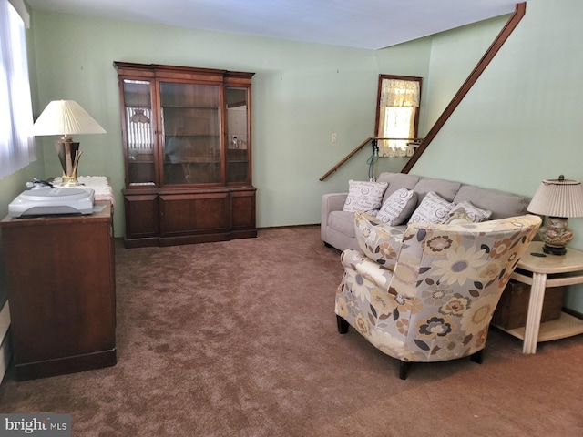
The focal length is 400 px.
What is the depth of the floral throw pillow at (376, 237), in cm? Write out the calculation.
Endpoints: (354, 221), (403, 237)
Real size ≈ 27.9 cm
Size in pixels = √((403 - 354)² + (237 - 221)²) = 52 px
Distance = focal length · real size / size in pixels = 400 · 27.9 / 52 = 214.6 cm
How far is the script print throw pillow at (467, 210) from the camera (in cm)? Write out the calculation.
Endpoints: (449, 211), (491, 212)
Real size ≈ 32.8 cm
Size in pixels = √((491 - 449)² + (212 - 211)²) = 42 px
Distance = focal length · real size / size in pixels = 400 · 32.8 / 42 = 312.4 cm
